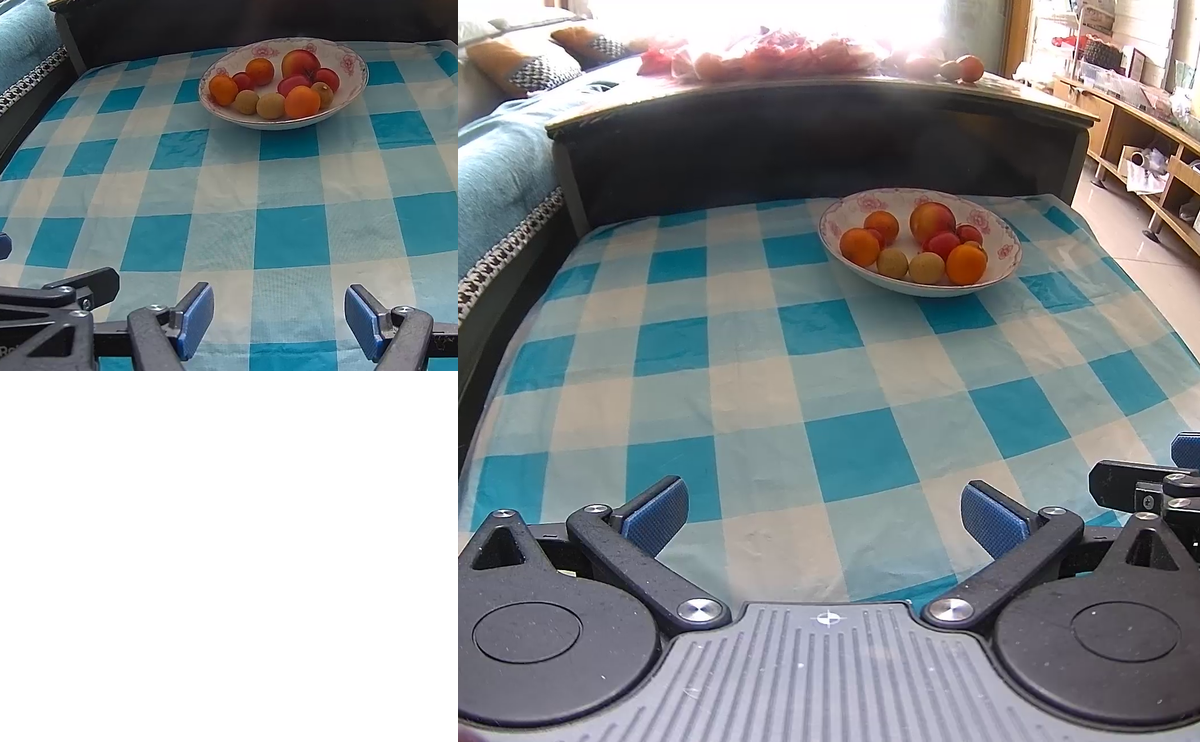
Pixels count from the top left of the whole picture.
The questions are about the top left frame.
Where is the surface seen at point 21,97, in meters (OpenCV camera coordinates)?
(-0.322, -0.138, 0.464)

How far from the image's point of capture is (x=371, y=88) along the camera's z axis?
0.350 m

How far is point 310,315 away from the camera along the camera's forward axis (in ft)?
0.674

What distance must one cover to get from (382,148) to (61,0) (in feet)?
1.560

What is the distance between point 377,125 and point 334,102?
0.161 feet

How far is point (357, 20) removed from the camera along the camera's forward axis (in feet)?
1.300

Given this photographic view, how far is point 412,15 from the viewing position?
36.9 cm

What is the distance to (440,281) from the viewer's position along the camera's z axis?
0.192 meters

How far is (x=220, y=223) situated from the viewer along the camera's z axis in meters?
0.274

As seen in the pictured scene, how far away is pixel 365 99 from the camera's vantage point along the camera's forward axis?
33.8cm

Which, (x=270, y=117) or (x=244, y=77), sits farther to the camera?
(x=244, y=77)

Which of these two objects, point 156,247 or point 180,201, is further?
point 180,201

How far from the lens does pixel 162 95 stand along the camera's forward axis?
42.7 centimetres

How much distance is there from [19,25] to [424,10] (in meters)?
0.590

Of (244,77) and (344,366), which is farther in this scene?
(244,77)

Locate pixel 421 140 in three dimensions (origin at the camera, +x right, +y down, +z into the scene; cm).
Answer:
(16.9, -4.3, 27.9)

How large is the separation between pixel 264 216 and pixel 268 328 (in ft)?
0.296
